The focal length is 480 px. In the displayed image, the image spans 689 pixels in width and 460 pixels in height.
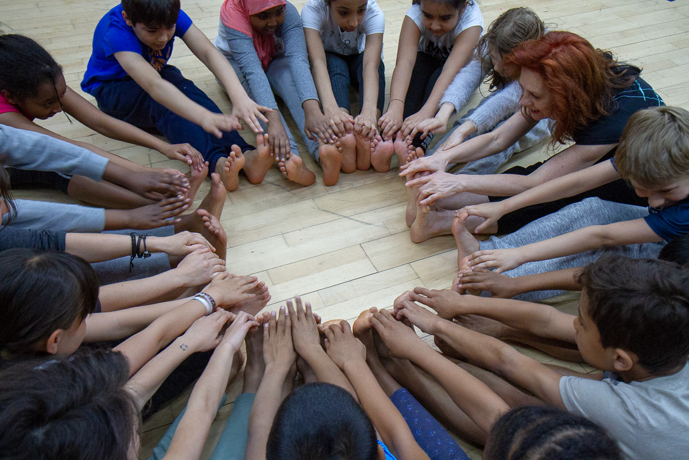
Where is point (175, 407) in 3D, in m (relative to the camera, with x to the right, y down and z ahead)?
(-0.43, 0.45, 1.21)

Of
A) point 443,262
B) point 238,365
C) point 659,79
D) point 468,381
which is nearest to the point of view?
point 468,381

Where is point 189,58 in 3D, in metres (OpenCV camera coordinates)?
(-0.78, -0.86, 2.39)

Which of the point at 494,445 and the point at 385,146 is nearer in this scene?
the point at 494,445

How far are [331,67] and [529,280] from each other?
1.22 m

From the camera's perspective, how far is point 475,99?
220cm

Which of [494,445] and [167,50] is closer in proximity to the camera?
[494,445]

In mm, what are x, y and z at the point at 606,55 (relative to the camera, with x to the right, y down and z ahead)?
(797, -531, 1451)

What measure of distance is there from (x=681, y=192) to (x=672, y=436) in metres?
0.58

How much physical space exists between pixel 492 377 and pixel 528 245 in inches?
15.7

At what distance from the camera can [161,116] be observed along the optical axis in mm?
1808

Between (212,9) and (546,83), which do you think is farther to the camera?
(212,9)

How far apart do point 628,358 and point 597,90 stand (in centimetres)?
80

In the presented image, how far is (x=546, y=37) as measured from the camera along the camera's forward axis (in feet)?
4.44

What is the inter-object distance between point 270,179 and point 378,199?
425mm

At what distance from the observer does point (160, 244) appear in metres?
1.34

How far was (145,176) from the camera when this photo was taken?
149 centimetres

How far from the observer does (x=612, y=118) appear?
137 centimetres

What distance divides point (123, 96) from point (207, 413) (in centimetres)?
129

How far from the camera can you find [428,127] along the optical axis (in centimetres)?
175

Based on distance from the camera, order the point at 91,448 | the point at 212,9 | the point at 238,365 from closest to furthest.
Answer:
the point at 91,448 → the point at 238,365 → the point at 212,9

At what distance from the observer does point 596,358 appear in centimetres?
97

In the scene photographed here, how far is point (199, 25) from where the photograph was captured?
259 cm
